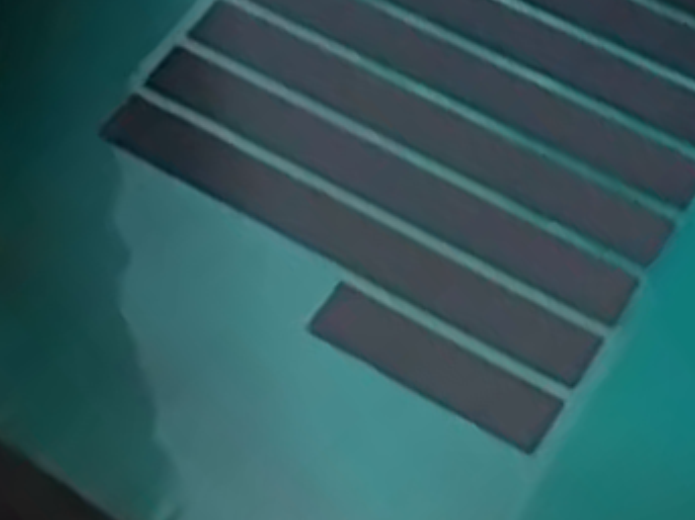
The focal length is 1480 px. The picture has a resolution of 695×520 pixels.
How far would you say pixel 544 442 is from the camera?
0.715 feet

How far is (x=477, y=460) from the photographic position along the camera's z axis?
0.717 feet

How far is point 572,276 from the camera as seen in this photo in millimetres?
232

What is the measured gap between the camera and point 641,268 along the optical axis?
0.23 m

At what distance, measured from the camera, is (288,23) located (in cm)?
26.3

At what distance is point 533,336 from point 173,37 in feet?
0.28

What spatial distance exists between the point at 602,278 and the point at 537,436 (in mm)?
29

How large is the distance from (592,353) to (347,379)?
38 millimetres

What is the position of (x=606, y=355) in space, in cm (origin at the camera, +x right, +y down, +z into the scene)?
(3.9, 1.5, 22.4)

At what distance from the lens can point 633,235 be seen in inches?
9.22

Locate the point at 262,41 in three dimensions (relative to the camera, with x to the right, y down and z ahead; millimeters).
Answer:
(-15, -39, 263)

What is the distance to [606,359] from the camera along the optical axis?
22.3 centimetres

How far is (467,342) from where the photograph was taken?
0.746 ft

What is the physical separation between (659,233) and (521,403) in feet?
0.12

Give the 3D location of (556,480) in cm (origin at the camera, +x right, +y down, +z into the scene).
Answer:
(3.0, 3.2, 21.5)

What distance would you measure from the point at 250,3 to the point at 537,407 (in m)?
0.09

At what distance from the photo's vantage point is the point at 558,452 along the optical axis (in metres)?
0.22

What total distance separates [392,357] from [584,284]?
3.2cm
